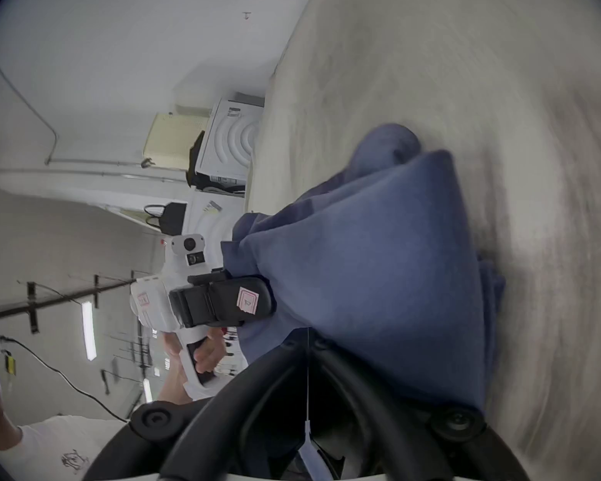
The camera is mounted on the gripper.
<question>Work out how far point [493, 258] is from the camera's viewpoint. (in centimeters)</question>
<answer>~5.0 cm.</answer>
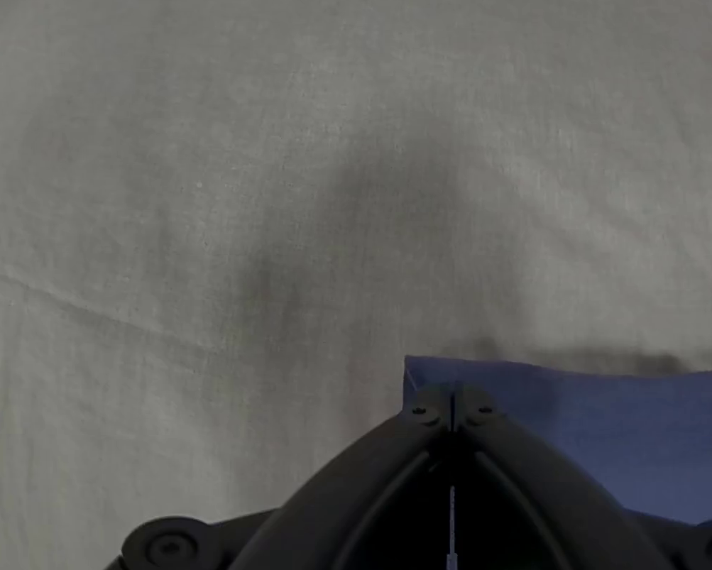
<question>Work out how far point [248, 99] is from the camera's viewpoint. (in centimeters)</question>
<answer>~18.1 cm.</answer>
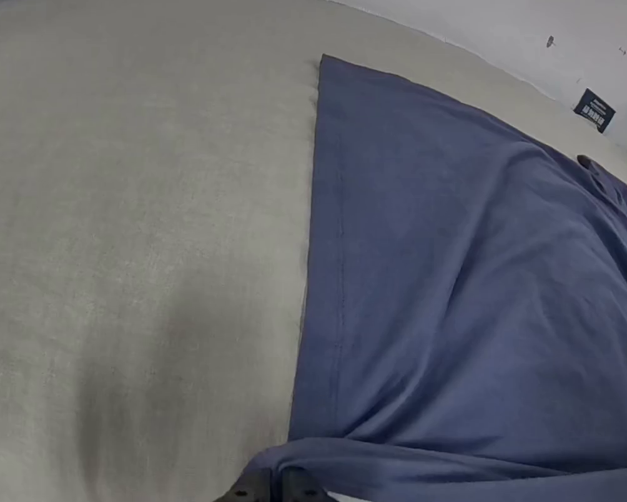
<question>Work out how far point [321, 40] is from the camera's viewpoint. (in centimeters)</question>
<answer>~47.9 cm.</answer>
